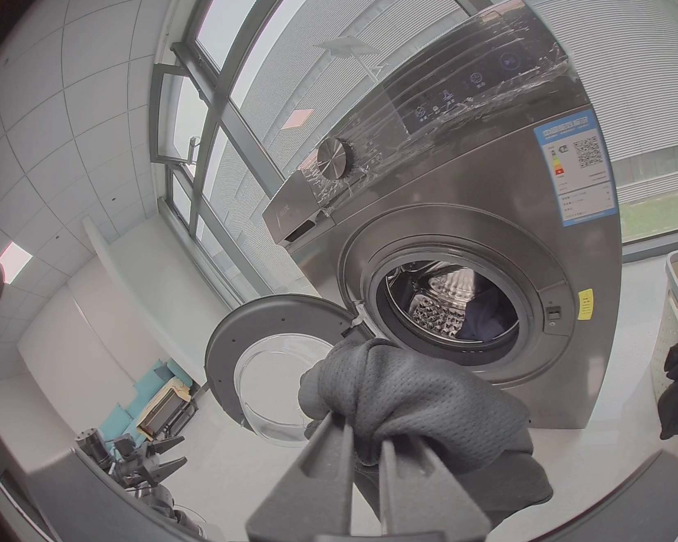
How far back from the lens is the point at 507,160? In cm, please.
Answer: 16.2 cm
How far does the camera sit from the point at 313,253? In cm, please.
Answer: 46.4 cm
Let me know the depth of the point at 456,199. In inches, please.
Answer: 8.8 in
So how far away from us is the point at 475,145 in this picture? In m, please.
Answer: 0.175 m
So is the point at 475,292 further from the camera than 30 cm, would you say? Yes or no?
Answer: yes
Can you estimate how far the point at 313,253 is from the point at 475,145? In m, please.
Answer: 0.360 m
